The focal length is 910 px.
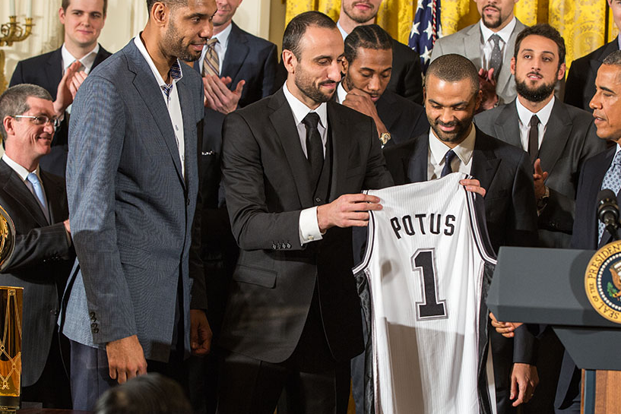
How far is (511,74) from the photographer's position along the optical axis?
5.05m

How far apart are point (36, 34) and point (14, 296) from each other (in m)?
3.17

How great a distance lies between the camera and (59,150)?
15.8 ft

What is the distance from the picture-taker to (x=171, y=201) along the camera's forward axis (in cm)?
322

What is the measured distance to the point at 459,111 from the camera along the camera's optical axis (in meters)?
3.83

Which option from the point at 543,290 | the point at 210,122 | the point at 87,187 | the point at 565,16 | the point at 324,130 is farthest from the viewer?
the point at 565,16

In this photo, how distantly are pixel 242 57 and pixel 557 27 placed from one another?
2.08 m

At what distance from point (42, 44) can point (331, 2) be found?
184cm

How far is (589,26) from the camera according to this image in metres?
5.67

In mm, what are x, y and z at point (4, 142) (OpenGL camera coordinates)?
(-1395, 295, -4204)

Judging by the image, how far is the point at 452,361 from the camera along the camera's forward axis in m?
3.44

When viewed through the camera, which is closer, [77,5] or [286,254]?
[286,254]

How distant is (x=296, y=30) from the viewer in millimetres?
3613

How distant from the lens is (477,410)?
11.1 ft

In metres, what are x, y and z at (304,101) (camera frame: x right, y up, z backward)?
(-0.02, 0.41, -3.56)

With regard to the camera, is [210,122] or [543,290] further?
[210,122]

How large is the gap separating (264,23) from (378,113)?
146cm

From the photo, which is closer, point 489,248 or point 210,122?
point 489,248

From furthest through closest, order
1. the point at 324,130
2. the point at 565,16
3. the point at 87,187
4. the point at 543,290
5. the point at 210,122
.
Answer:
the point at 565,16
the point at 210,122
the point at 324,130
the point at 87,187
the point at 543,290

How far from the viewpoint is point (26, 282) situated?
386 cm

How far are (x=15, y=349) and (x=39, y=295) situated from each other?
0.94 metres

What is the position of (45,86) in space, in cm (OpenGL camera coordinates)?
(-146, 66, -506)

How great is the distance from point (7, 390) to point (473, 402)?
64.4 inches
